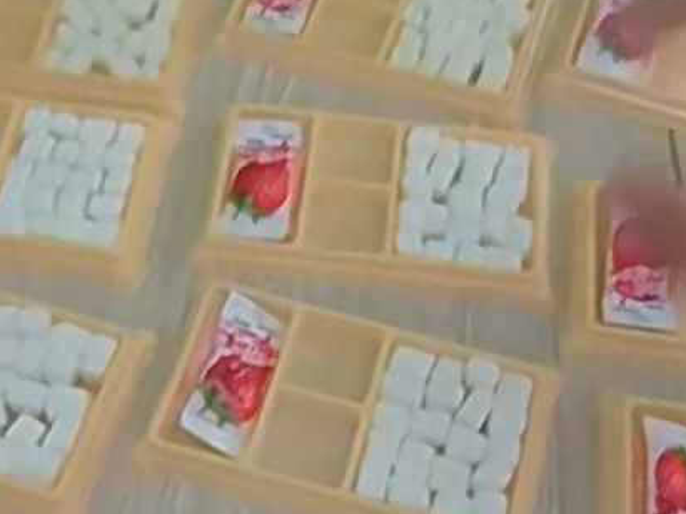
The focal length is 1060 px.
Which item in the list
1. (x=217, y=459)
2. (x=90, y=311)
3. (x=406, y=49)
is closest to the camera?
(x=217, y=459)

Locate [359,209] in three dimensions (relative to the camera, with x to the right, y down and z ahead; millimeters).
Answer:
(6, -18, 419)

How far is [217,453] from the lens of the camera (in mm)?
360

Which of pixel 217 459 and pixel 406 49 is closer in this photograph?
pixel 217 459

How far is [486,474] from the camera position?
365mm

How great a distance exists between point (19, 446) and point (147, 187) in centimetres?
11.8

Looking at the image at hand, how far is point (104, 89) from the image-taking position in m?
0.446

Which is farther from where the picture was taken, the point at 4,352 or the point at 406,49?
the point at 406,49

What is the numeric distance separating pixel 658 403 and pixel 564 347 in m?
0.039

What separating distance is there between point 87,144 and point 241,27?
90 mm

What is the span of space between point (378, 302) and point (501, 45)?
5.35 inches

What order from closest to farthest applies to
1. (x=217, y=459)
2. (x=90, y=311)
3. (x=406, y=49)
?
(x=217, y=459) → (x=90, y=311) → (x=406, y=49)

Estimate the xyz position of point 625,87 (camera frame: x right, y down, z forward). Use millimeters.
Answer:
(118, -71, 459)

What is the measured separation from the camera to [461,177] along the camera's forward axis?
0.431 meters

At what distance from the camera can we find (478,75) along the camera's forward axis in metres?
0.460

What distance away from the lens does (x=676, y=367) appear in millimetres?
392

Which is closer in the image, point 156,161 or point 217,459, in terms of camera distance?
point 217,459

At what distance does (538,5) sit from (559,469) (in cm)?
21.2

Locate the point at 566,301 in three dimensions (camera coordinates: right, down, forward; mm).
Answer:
(84, 17, 406)

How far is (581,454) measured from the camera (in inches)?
14.86

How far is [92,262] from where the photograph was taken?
15.85 inches

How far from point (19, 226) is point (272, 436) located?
0.132m

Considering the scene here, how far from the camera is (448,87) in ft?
1.506
